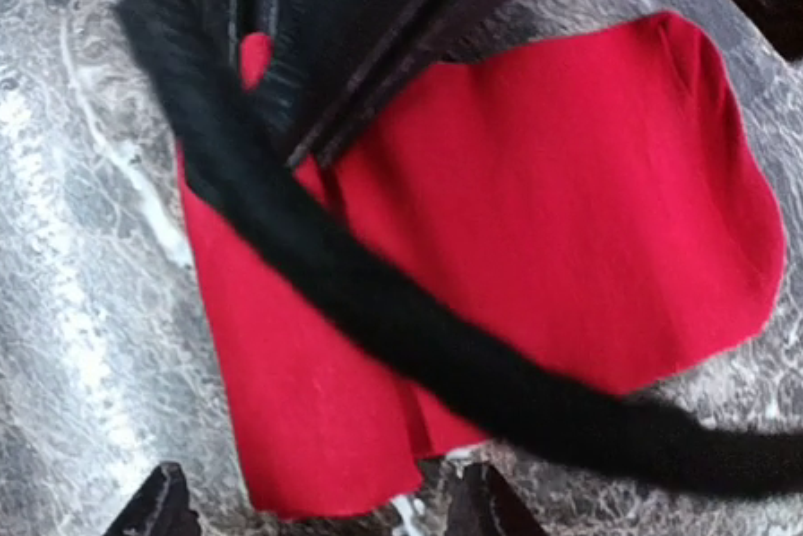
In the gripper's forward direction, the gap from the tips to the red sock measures 2.7 in.
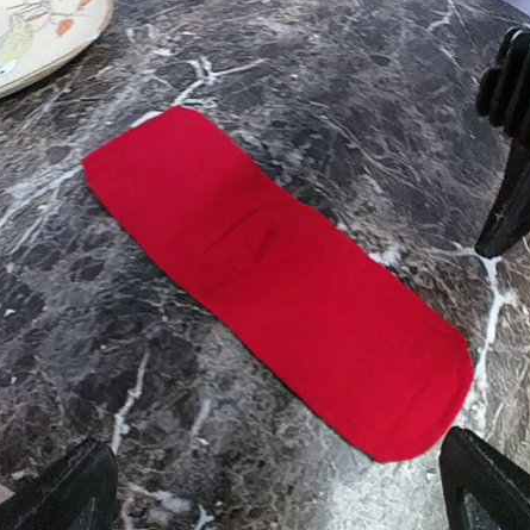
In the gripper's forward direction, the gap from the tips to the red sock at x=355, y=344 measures 3.6 in.
